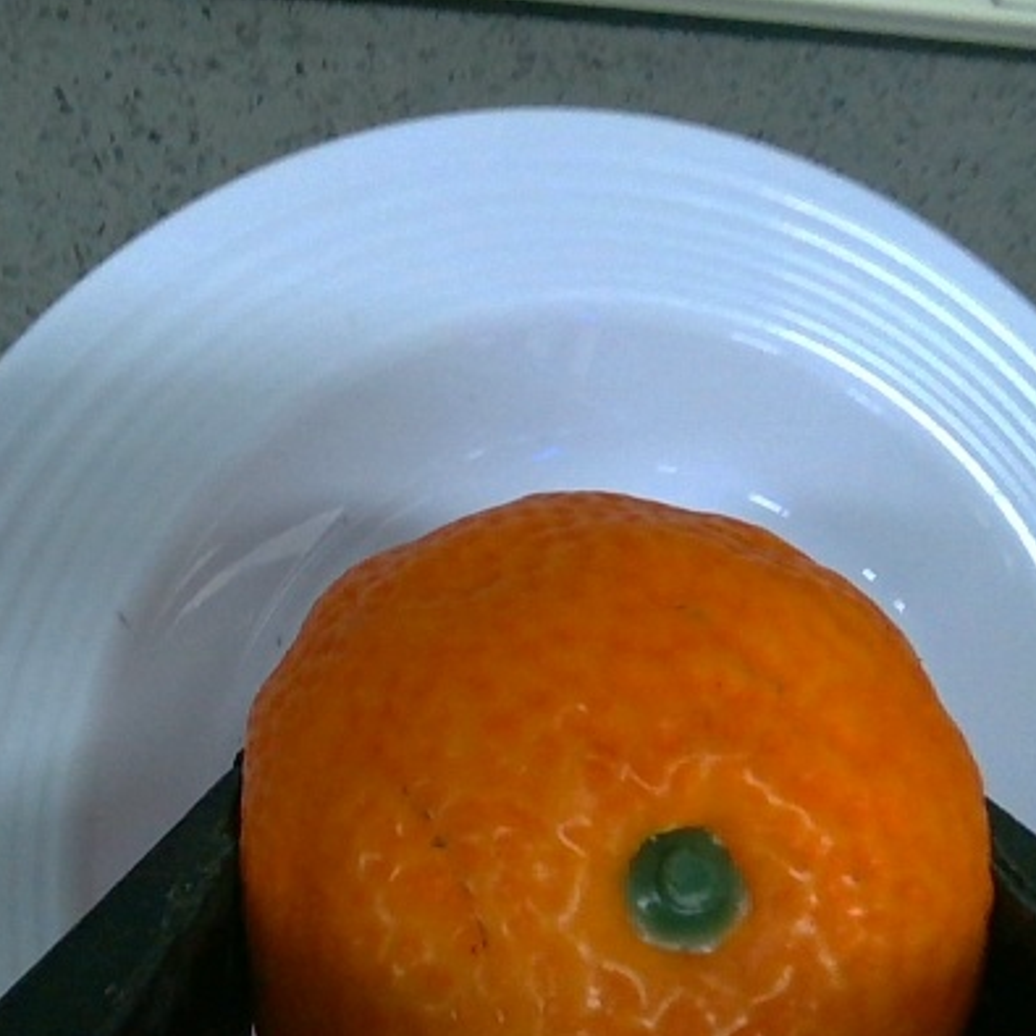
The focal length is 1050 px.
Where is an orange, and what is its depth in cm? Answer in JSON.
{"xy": [546, 685], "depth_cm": 7.4}
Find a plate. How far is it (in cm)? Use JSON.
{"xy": [423, 321], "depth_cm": 15.2}
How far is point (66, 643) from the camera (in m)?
0.13
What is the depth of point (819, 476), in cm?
17.4
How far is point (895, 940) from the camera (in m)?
0.07
